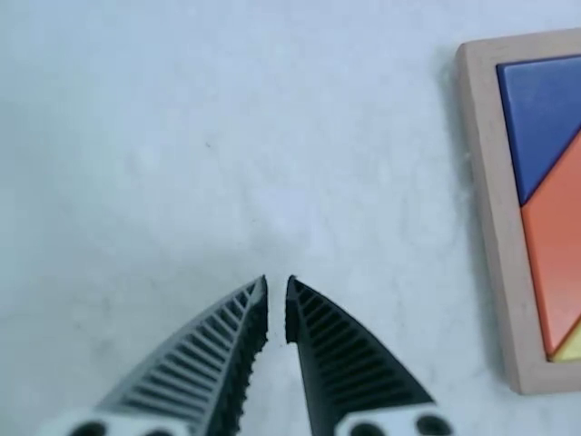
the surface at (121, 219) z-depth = 150mm
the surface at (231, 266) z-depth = 148mm
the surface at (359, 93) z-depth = 150mm
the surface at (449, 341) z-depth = 143mm
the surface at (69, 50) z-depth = 156mm
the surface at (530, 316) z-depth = 133mm
